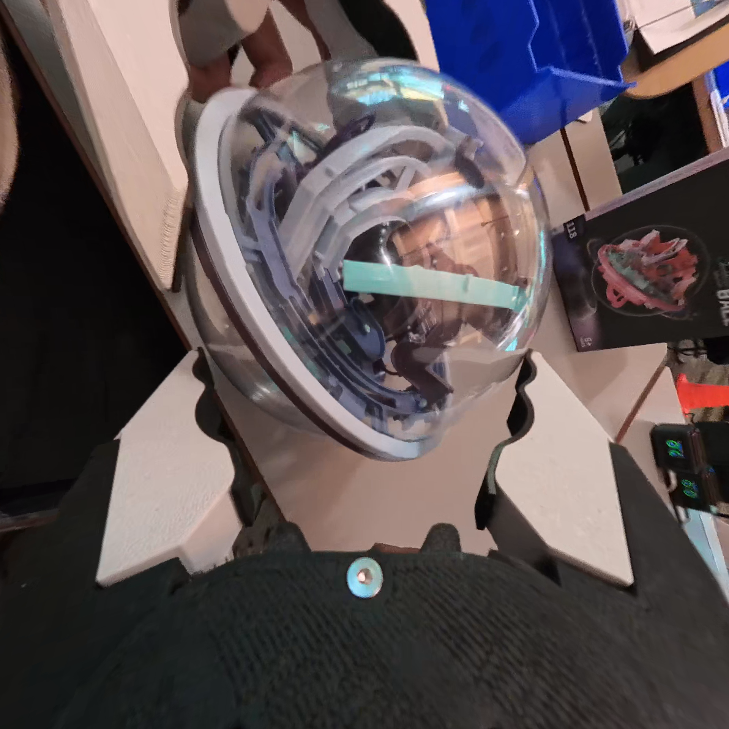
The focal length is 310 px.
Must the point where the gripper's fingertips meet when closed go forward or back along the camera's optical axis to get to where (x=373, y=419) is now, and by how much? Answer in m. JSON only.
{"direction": "back", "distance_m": 0.061}

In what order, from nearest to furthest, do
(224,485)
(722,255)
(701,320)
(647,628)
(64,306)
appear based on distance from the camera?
(647,628)
(224,485)
(64,306)
(722,255)
(701,320)

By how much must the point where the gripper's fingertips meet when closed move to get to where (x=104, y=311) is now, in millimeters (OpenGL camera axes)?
(-184, 23, -64)

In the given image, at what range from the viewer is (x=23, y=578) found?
5.3 cm

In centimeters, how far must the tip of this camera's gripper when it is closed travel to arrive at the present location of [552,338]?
33.8

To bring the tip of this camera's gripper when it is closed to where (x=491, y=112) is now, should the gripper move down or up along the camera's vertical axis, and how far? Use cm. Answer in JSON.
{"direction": "up", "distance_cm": 7.1}

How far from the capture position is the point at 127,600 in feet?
0.16

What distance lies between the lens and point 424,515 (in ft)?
0.85

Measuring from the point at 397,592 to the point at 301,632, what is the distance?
1.5cm

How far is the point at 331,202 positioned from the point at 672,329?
1.406 feet

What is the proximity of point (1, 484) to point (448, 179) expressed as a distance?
324 mm

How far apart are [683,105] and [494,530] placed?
1996 mm

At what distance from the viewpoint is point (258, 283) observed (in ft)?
0.26

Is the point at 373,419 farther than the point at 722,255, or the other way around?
the point at 722,255

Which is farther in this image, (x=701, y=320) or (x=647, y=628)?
(x=701, y=320)

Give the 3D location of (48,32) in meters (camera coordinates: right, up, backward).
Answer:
(-0.165, 0.173, -0.160)

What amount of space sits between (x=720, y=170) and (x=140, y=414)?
1.528ft

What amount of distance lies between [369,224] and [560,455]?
77 mm

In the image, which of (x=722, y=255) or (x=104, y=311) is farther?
(x=722, y=255)

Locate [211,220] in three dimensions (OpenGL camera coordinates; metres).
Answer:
(-0.038, 0.036, -0.076)

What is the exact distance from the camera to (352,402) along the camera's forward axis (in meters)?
0.09

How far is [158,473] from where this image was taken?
0.232ft

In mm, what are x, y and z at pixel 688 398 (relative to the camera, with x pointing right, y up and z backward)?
(2358, -250, -2223)

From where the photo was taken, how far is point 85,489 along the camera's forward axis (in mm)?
67

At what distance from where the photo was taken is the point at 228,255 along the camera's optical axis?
0.08 metres

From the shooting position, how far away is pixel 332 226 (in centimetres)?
8.2

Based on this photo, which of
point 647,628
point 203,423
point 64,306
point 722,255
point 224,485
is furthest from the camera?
point 722,255
